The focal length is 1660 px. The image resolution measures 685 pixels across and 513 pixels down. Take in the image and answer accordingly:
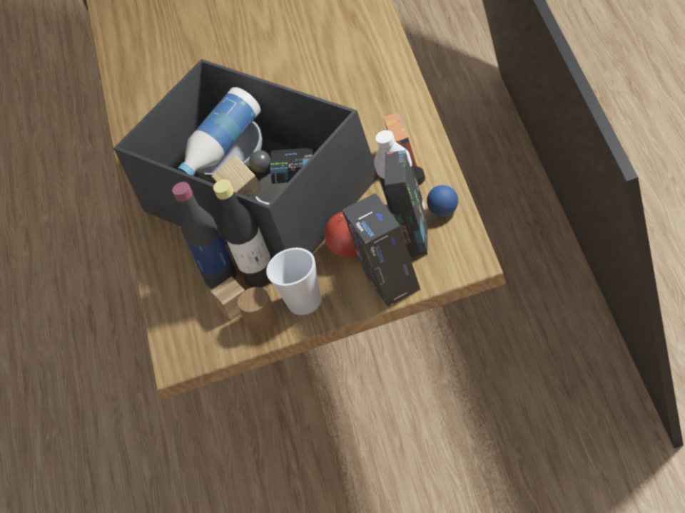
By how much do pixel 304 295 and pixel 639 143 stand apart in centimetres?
130.9

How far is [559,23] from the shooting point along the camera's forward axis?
13.830ft

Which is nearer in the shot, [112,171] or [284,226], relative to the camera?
[284,226]

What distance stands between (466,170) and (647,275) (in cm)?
108.9

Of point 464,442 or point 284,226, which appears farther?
point 464,442

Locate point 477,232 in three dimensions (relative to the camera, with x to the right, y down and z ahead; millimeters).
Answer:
(237, -42, 2914)

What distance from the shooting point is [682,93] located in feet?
12.908

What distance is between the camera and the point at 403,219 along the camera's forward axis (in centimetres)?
284.4

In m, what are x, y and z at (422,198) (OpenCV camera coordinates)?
(0.142, -0.104, 2.975)

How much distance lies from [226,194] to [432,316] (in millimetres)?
966

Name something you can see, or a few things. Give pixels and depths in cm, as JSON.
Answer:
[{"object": "cube", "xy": [228, 297], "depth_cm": 289.4}]

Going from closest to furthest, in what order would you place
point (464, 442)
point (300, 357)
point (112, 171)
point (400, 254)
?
point (400, 254) < point (464, 442) < point (300, 357) < point (112, 171)

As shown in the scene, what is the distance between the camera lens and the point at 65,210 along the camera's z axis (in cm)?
420.0

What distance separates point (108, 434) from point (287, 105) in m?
0.983

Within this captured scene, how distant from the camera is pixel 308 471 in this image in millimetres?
3456

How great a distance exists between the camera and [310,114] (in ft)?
9.997

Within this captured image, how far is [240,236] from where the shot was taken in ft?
9.385

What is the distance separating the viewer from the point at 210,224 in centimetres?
288.4
